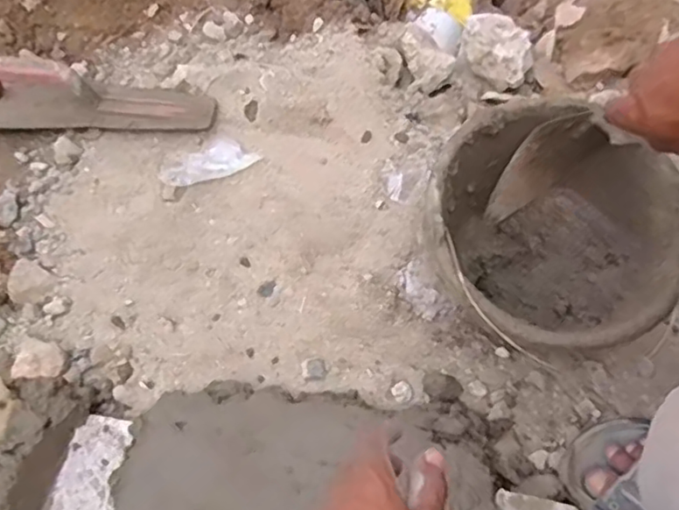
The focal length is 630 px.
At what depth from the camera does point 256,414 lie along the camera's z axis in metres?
0.607

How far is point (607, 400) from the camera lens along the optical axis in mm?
603

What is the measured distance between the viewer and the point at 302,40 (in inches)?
34.68

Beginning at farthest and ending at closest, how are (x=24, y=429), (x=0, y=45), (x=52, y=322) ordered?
(x=0, y=45) → (x=52, y=322) → (x=24, y=429)

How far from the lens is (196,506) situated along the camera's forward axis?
0.566 meters

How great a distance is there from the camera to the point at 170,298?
2.237 ft

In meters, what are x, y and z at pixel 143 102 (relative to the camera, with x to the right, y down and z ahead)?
(-0.230, -0.177, 0.781)

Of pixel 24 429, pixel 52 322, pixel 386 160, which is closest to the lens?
pixel 24 429

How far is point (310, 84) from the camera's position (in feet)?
2.639

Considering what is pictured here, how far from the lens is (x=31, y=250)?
71.6 centimetres

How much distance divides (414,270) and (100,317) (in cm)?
33.9

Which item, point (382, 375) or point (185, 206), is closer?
point (382, 375)

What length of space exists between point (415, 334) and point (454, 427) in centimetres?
10.9

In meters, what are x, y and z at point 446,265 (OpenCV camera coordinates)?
(0.092, 0.009, 0.528)

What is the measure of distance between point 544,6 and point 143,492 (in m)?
0.938

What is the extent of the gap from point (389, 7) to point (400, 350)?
521 millimetres

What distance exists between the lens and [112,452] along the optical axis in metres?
0.603

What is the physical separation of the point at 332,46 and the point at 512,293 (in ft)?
1.411

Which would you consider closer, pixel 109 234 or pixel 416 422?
pixel 416 422

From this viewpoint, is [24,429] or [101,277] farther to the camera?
[101,277]

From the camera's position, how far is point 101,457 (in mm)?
601

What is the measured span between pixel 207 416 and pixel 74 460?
13.1 cm

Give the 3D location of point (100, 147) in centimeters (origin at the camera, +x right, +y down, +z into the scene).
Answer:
(-27.9, -12.3, 77.3)
